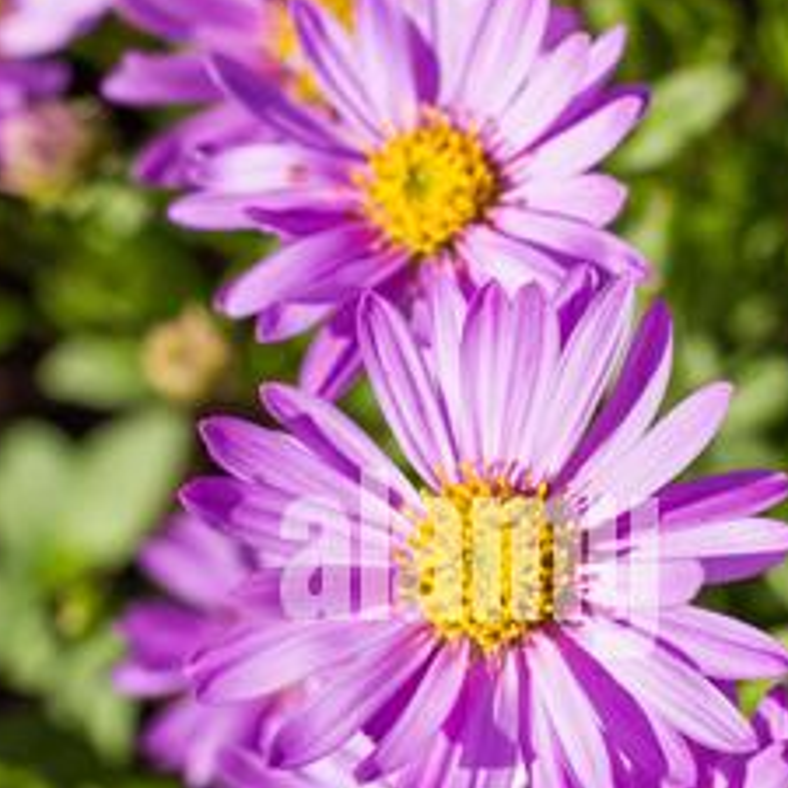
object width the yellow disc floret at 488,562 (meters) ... 0.012
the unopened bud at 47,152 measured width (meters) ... 0.009
